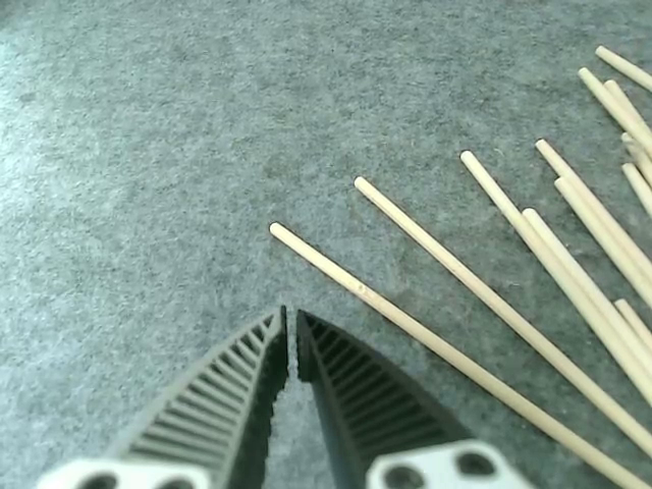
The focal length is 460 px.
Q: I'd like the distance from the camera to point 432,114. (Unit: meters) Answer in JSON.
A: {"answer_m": 0.233}
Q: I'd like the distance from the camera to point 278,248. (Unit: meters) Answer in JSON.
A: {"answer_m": 0.205}
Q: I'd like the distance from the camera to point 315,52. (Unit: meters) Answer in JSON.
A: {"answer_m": 0.264}
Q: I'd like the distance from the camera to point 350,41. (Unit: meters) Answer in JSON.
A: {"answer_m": 0.266}
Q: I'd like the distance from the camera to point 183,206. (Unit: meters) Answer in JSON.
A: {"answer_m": 0.222}
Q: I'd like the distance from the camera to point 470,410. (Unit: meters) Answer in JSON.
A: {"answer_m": 0.165}
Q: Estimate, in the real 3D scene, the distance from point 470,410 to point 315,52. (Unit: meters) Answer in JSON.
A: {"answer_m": 0.204}
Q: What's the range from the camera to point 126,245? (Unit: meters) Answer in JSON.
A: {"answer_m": 0.215}
